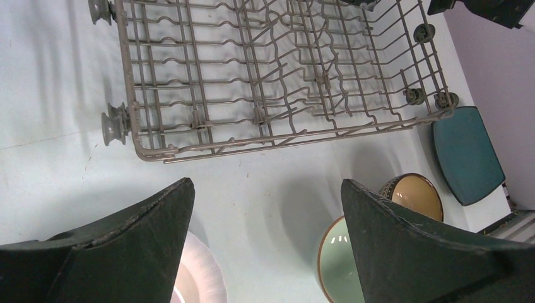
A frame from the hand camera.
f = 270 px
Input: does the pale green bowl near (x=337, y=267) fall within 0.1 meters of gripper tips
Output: nope
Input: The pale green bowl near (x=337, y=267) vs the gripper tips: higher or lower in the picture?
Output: lower
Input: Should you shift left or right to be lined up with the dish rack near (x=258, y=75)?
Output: left
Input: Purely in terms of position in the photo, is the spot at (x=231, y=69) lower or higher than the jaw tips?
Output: higher
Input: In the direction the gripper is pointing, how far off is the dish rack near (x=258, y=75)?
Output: 0.26 meters
